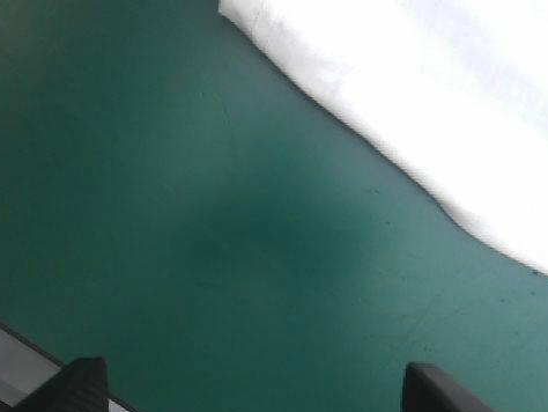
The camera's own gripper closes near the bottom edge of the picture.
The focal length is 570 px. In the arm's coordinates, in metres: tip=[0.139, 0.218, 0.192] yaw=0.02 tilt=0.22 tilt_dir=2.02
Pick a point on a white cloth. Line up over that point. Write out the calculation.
White cloth: pixel (489, 97)
Going straight down, the gripper lands at: (275, 287)
Error right in the picture: about 0.073 m
Error up in the picture: about 0.075 m
Picture right, in the arm's axes = (cos(yaw), sin(yaw)) = (cos(0.02), sin(0.02)) = (1.000, 0.020)
Picture up, in the arm's axes = (-sin(yaw), cos(yaw)) = (-0.020, 1.000)
Move = error right * picture right + error up * picture up = 0.073 * (1.000, 0.020) + 0.075 * (-0.020, 1.000) = (0.071, 0.076) m
New position = tip + move = (0.139, 0.218) + (0.071, 0.076) = (0.210, 0.294) m
Length of the move = sqrt(0.071^2 + 0.076^2) = 0.104 m
Lined up before moving (within 0.02 m)? 0.104 >= 0.02, so no
